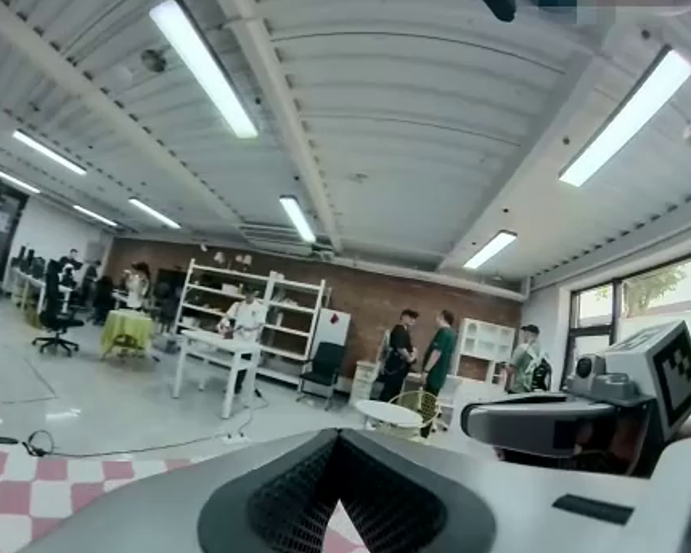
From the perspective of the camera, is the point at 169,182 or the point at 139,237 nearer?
the point at 169,182

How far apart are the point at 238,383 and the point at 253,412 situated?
2.496 feet

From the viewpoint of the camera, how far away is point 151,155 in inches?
97.66

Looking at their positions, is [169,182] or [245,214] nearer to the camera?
[169,182]

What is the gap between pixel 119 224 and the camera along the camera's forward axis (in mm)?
4676

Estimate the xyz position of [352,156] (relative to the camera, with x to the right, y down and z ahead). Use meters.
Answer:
(0.079, -1.239, 2.419)

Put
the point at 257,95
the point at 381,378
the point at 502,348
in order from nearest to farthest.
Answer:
the point at 257,95, the point at 381,378, the point at 502,348

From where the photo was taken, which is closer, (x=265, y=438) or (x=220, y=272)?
(x=265, y=438)

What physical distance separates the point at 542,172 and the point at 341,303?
140.06 inches

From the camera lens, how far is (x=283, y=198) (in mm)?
2794

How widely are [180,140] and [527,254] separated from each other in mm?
5027

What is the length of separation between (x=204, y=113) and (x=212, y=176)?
1.34 m

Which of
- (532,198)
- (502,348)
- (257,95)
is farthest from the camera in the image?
(502,348)

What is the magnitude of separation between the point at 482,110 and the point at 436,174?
34.18 inches

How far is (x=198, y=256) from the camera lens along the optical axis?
4.79 m

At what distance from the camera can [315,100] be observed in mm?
1807

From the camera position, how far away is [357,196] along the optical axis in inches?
124.33

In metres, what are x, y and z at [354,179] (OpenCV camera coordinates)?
(0.106, -1.142, 2.790)

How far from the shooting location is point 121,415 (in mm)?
1430

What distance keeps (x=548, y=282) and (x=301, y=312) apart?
440.6cm

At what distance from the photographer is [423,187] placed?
2.62m

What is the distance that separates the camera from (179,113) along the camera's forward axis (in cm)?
202.6

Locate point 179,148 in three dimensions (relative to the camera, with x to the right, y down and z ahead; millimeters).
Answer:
(-2109, -1717, 2633)
